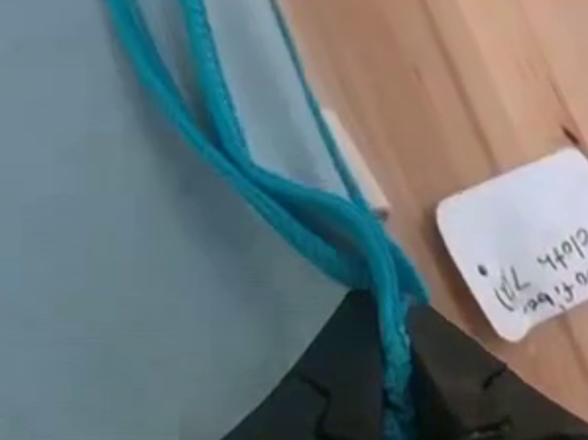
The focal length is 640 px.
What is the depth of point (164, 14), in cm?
14.3
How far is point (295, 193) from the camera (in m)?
0.129
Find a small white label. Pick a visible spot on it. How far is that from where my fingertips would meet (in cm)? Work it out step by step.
Where the fingertips would meet: at (369, 314), depth ≈ 10.9 cm
Small white label: at (539, 244), depth ≈ 15.2 cm
Forward = object depth - fingertip depth = 15.2 - 10.9 = 4.3 cm
Right of the fingertips ≈ 4.5 cm
Down from the fingertips ≈ -0.9 cm
Total distance = √(forward² + right² + down²) = √(4.3² + 4.5² + (-0.9)²) = 6.3 cm
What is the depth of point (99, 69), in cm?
13.8
